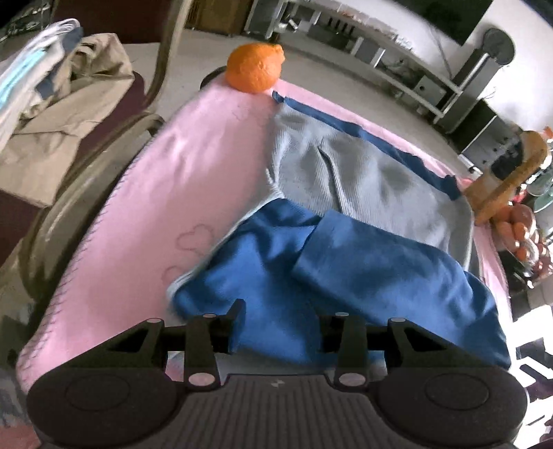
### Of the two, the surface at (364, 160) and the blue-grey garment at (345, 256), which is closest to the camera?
The blue-grey garment at (345, 256) is nearer the lens.

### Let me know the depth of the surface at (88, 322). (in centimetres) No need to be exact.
I'd estimate 16 cm.

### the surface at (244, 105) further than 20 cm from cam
yes

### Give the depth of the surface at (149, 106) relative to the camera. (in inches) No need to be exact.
Estimated at 12 in.

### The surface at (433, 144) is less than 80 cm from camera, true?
no

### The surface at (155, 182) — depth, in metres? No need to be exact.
That's 0.25 m.

